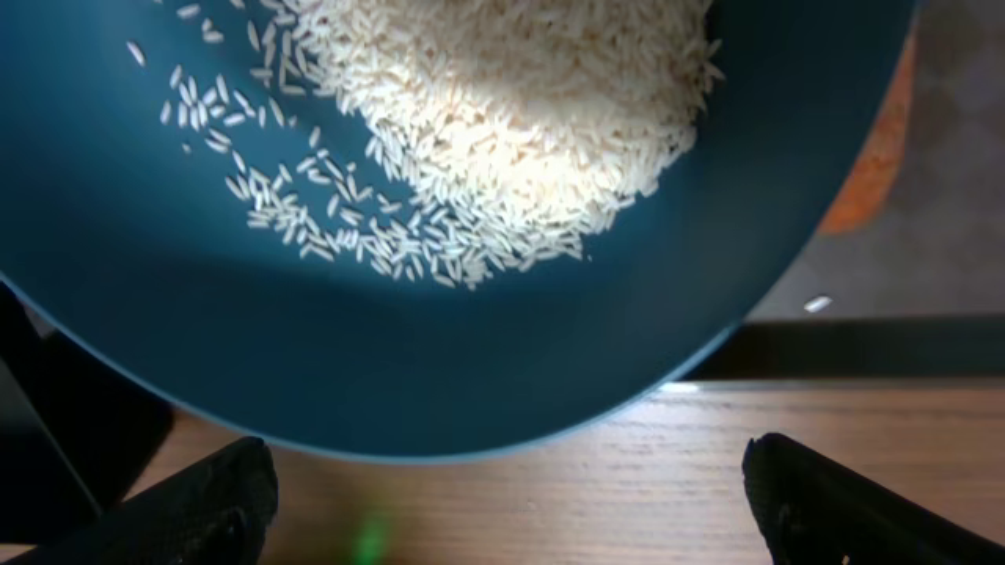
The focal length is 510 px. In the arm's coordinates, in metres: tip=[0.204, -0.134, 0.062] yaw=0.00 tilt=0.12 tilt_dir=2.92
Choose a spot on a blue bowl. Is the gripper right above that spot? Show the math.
Blue bowl: pixel (365, 368)
Spot straight below the gripper: (527, 319)
Gap right in the image ≈ -0.047 m
Gap up in the image ≈ -0.015 m
Image right, in the arm's axes = (cos(yaw), sin(yaw)) = (cos(0.00), sin(0.00)) = (1.000, 0.000)
Image up, in the arm's axes = (-sin(yaw), cos(yaw)) = (0.000, 1.000)
Move = gap right × image right + gap up × image up = -0.047 × (1.000, 0.000) + (-0.015) × (0.000, 1.000) = (-0.047, -0.015) m
Goal = tip + move = (0.204, -0.134) + (-0.047, -0.015) = (0.157, -0.149) m
Distance to move = √((-0.047)² + (-0.015)²) = 0.049 m
Lined up (within 0.02 m)? 0.049 ≥ 0.02, so no
